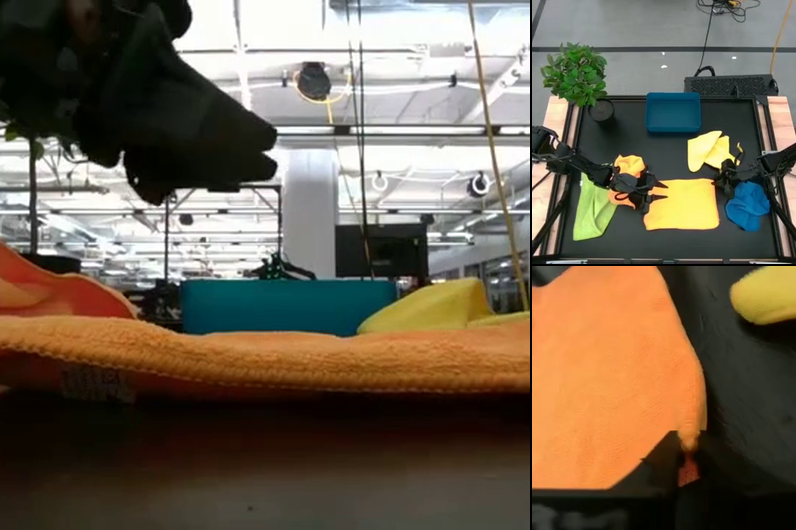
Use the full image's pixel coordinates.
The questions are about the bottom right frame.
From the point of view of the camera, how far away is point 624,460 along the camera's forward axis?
0.423ft

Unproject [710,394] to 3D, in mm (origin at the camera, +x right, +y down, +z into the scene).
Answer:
(26, -2, 131)

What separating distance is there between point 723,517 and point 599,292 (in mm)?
218

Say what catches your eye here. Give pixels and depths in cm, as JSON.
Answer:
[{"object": "towel", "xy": [589, 382], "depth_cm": 17.2}]

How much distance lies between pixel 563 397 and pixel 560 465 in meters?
0.05

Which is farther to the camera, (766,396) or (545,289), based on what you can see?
(545,289)

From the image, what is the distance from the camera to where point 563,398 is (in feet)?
0.58

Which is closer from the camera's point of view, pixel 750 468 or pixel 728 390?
pixel 750 468

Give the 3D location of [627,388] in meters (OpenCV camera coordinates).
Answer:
(-0.024, -0.006, 0.153)

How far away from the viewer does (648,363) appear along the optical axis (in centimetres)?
15.4

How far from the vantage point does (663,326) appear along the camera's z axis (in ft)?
0.54

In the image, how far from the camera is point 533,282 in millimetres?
349

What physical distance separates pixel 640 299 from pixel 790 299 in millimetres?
113

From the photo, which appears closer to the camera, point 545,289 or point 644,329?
point 644,329

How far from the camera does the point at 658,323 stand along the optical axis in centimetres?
16.8

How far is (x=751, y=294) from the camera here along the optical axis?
0.418 ft

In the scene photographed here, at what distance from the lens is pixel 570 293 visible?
247mm

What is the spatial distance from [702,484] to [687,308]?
12.5cm
